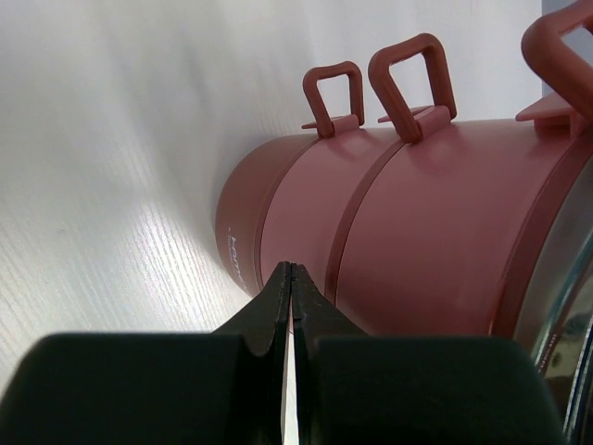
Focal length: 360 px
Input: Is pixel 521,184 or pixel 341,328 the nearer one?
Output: Pretty sure it's pixel 341,328.
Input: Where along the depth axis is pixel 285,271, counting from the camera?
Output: Pixel 285,271 sits about 13.3 centimeters away.
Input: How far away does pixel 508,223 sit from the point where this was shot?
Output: Roughly 10.5 centimeters from the viewpoint.
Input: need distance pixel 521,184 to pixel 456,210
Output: Around 2.0 centimeters.
